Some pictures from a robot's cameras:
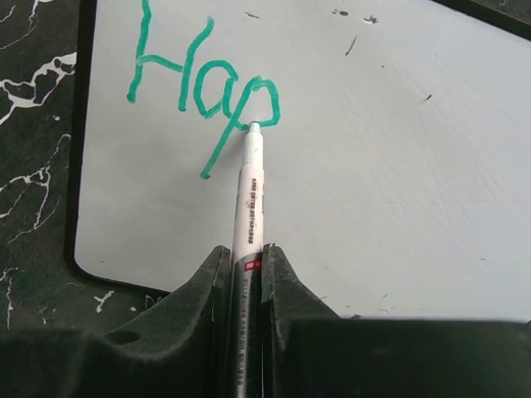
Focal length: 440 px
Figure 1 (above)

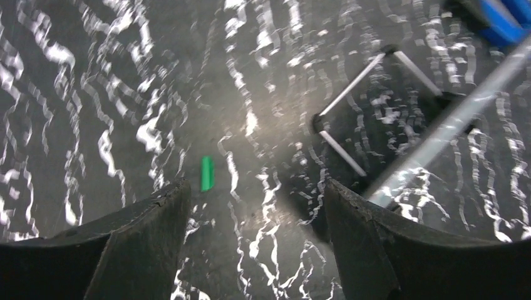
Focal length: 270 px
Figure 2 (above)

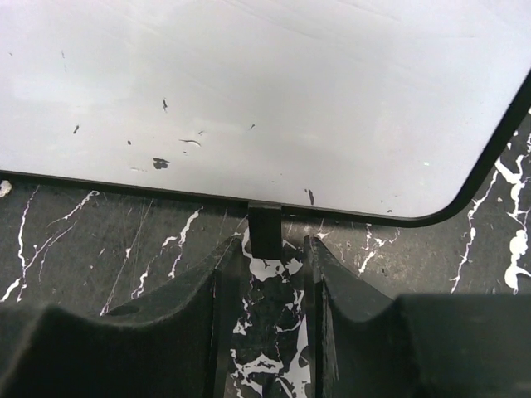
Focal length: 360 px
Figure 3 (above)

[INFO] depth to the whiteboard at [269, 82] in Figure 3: 0.107 metres
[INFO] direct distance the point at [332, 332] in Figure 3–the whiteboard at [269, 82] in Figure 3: 0.074 metres
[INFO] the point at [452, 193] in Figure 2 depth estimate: 0.387 metres
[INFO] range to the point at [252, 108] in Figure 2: 0.344 metres
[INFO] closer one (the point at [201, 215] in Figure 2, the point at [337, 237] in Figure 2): the point at [337, 237] in Figure 2
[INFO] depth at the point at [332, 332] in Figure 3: 0.064 metres
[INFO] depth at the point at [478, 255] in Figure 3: 0.165 metres
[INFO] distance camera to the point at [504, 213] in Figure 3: 0.167 metres
